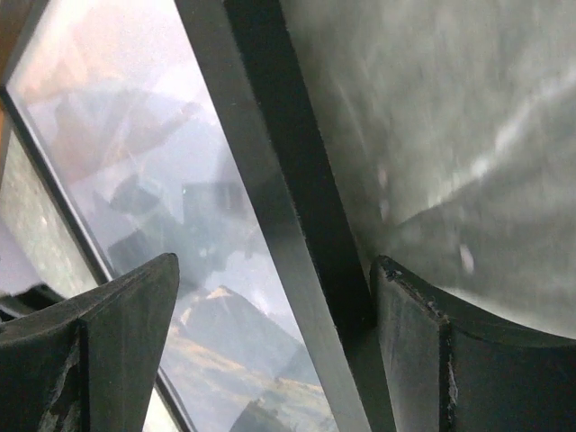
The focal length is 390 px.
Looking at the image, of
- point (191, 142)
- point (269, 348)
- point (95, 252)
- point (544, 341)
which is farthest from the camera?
point (95, 252)

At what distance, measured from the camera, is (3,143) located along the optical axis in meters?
0.447

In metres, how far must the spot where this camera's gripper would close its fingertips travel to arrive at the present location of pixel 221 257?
0.079

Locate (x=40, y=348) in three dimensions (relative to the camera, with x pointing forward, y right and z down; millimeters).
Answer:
(67, -43, 23)

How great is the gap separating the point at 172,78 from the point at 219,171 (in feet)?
0.156

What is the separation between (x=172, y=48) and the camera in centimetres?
17.0

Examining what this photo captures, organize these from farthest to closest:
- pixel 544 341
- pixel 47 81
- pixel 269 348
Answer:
pixel 47 81
pixel 269 348
pixel 544 341

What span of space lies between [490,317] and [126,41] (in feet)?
0.647

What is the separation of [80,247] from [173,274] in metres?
0.280

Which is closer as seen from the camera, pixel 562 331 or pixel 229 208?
pixel 562 331

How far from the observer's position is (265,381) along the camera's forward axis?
25.3cm

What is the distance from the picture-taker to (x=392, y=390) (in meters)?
0.116

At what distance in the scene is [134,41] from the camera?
0.188 meters

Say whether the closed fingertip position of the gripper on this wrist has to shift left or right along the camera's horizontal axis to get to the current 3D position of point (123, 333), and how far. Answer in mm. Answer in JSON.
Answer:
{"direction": "left", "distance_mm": 37}

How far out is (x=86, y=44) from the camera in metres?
0.219

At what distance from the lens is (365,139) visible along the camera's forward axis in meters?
0.133

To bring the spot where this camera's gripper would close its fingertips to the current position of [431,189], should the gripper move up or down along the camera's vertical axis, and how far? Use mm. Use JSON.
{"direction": "up", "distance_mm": 27}

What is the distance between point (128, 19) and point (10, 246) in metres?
0.767

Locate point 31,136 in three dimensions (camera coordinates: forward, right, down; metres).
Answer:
(0.352, -0.233, -0.073)

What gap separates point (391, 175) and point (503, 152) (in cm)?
3.6

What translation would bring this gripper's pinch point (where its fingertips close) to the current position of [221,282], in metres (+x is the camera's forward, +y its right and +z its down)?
(0.084, -0.034, 0.021)

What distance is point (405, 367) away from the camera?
0.341 ft

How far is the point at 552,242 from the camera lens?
108 millimetres

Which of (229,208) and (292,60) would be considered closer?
(292,60)

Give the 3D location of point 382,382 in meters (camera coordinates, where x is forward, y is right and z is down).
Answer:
(0.143, 0.034, 0.061)
